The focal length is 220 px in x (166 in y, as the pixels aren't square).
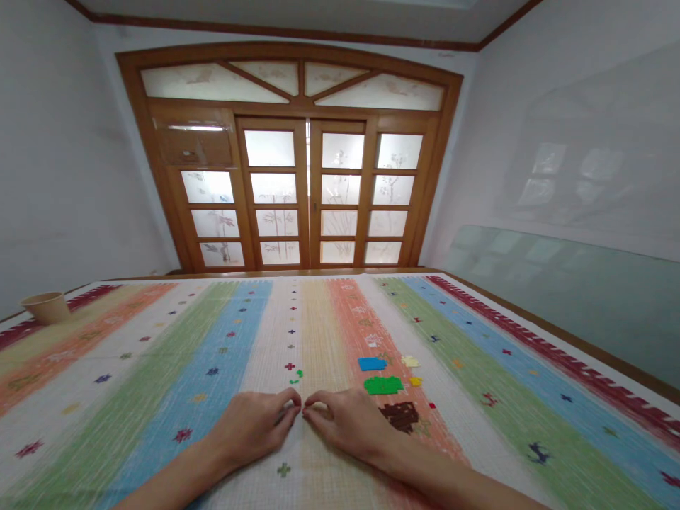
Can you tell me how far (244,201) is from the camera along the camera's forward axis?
6.875 ft

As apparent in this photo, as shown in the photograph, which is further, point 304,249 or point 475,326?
point 304,249

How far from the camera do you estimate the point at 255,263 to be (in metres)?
2.490

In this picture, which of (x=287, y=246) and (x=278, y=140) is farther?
(x=287, y=246)

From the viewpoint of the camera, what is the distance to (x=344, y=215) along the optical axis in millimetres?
2340

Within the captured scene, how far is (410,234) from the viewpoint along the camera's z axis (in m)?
2.540

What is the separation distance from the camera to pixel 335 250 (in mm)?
2535

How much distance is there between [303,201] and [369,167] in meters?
0.744

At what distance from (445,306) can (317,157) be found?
1.952 metres

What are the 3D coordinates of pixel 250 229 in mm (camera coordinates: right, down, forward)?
(-945, -363, 2270)

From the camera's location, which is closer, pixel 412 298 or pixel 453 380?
pixel 453 380

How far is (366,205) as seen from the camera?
7.446 feet

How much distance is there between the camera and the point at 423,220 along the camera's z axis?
248.8 cm

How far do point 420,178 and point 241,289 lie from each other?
216.2 centimetres

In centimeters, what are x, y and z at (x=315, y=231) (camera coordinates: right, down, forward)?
(-26.9, -33.3, 238.0)

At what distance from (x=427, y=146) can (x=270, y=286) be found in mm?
2172

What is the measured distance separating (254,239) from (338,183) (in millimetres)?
1168

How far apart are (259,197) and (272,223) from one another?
14.27 inches

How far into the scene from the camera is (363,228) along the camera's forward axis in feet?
7.966

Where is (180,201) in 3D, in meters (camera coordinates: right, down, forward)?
(-1.510, -0.671, 1.992)

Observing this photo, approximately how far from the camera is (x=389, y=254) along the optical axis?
8.657 ft

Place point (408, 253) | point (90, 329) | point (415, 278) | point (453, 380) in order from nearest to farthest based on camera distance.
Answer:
point (453, 380)
point (90, 329)
point (415, 278)
point (408, 253)

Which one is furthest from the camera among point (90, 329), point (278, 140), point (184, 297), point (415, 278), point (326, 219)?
point (326, 219)
